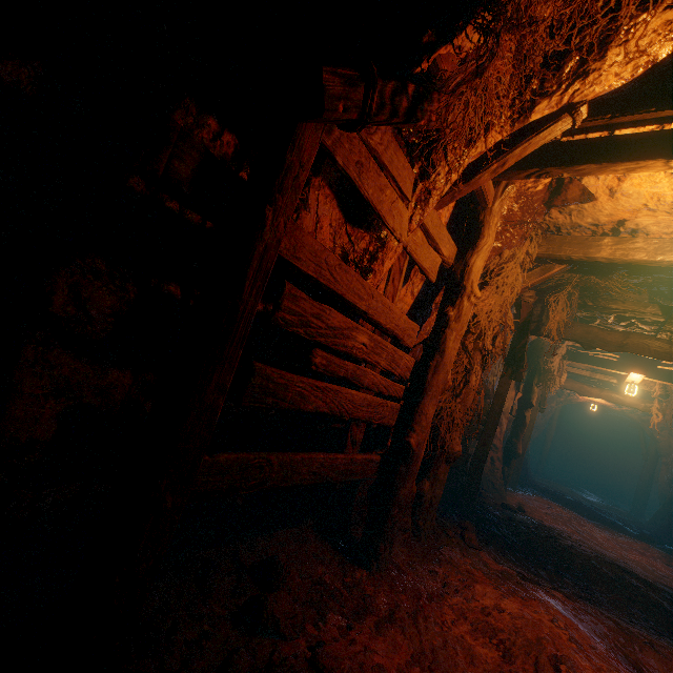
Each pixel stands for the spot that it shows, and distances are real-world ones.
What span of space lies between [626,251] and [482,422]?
3.81m

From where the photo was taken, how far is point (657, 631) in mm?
4262

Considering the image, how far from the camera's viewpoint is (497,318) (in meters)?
4.36

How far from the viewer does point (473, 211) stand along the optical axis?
3.67 meters

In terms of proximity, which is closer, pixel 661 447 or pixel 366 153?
pixel 366 153

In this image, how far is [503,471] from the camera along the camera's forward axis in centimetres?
912

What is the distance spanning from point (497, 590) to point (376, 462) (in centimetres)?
194

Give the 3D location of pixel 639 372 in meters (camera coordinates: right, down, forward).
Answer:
(7.23, 0.87, 8.02)

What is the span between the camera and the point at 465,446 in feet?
23.5

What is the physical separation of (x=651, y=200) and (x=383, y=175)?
10.4 ft

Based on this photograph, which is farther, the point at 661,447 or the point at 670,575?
the point at 661,447

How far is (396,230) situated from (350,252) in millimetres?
419

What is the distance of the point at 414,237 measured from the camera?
2875 millimetres

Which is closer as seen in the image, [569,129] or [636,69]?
[636,69]

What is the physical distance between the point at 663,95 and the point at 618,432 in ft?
80.5

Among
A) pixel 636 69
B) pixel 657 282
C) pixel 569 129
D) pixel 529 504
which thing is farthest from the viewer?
pixel 529 504

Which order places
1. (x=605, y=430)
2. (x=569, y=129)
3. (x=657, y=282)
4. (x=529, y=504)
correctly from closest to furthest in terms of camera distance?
(x=569, y=129)
(x=657, y=282)
(x=529, y=504)
(x=605, y=430)

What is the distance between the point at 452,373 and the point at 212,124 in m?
3.61

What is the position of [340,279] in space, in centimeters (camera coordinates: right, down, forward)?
(2, -38, 224)

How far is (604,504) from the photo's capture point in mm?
15352

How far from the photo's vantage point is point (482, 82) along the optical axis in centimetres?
194

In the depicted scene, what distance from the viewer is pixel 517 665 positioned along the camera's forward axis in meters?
2.64

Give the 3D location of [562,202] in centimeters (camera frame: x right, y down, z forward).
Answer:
(276, -164, 412)
